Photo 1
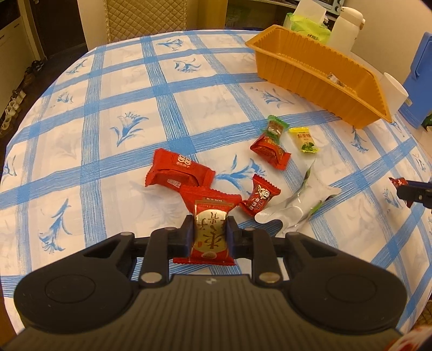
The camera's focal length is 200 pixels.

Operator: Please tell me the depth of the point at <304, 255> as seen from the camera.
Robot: 7.0 centimeters
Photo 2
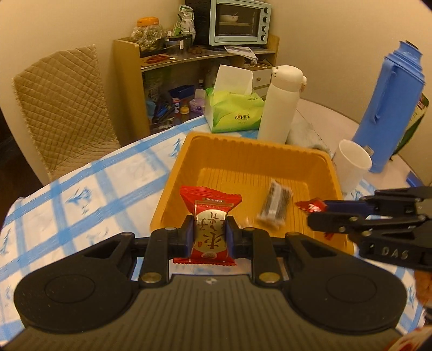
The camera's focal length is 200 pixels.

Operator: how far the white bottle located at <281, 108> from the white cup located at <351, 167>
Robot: 17.9 centimeters
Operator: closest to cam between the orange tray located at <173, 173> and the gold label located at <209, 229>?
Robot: the gold label
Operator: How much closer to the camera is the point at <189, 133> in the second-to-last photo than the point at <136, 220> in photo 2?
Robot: 6.0 centimeters
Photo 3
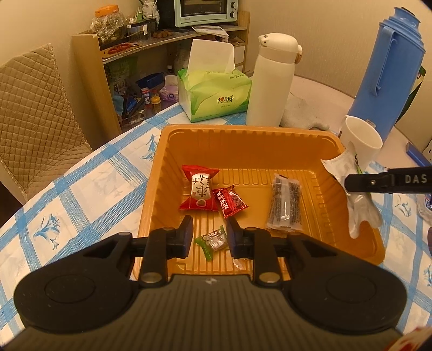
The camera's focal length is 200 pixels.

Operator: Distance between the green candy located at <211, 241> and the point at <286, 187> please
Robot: 12.5 centimeters
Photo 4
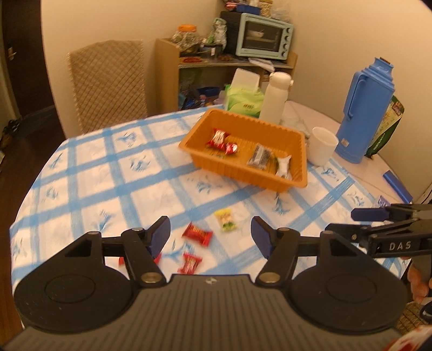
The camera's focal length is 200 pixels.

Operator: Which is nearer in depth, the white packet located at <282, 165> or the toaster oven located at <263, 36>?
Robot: the white packet
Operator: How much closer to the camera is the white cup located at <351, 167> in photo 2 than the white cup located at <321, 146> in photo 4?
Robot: 15.6 centimeters
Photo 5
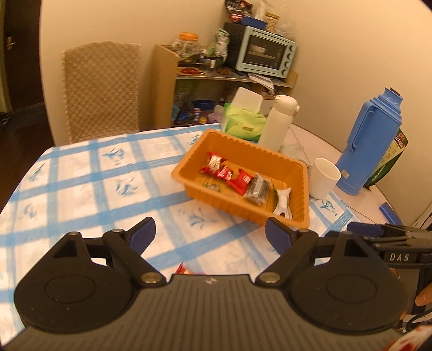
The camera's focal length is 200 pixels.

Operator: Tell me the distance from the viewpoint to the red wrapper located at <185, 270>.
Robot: 28.1 centimeters
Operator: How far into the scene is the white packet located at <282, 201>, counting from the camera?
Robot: 41.9 centimeters
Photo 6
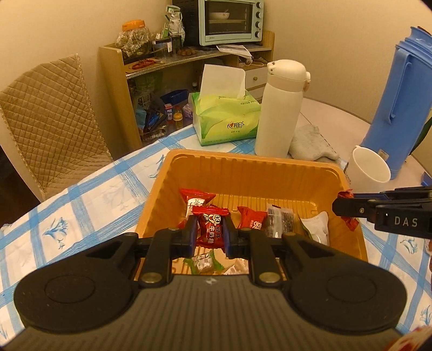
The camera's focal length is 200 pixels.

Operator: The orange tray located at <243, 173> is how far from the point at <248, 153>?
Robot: 10.9 centimeters
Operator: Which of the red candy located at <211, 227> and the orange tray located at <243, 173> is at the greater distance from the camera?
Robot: the orange tray
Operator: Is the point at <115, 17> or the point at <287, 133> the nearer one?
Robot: the point at <287, 133>
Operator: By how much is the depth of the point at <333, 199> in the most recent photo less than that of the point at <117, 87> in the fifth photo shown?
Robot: 67.6 centimeters
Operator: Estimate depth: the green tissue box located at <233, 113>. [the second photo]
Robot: 44.0 centimeters
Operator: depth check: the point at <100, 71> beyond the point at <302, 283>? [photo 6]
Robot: yes
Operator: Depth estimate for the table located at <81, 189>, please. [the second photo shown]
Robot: 33.6 centimeters
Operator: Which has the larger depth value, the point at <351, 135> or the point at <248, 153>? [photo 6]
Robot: the point at <351, 135>
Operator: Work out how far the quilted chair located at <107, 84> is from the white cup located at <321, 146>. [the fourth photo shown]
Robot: 106.7 centimeters
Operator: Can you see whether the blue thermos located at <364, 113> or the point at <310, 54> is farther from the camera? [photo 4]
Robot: the point at <310, 54>
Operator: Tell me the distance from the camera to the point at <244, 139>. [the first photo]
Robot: 24.5 centimeters
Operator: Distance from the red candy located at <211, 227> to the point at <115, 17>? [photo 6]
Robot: 112.1 centimeters
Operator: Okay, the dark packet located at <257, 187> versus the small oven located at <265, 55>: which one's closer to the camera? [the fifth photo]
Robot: the dark packet
